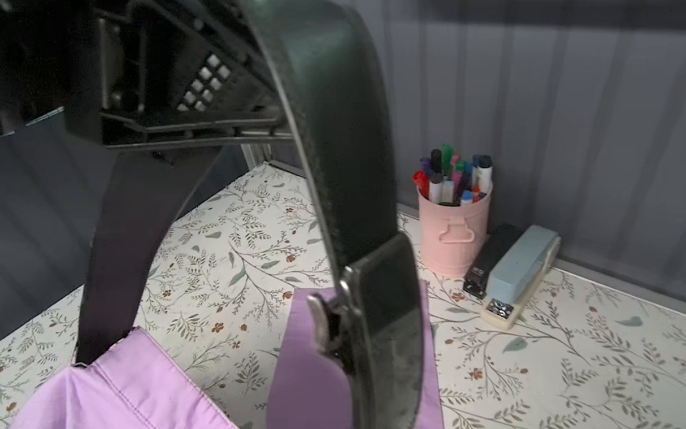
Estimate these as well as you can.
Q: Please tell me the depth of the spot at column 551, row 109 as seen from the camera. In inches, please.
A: 18.0 in
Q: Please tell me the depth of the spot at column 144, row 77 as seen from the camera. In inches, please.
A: 5.2 in
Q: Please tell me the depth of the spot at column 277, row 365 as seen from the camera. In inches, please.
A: 18.1 in
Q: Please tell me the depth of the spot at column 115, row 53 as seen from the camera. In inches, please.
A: 4.9 in
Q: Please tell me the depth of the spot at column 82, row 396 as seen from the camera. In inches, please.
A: 10.2 in
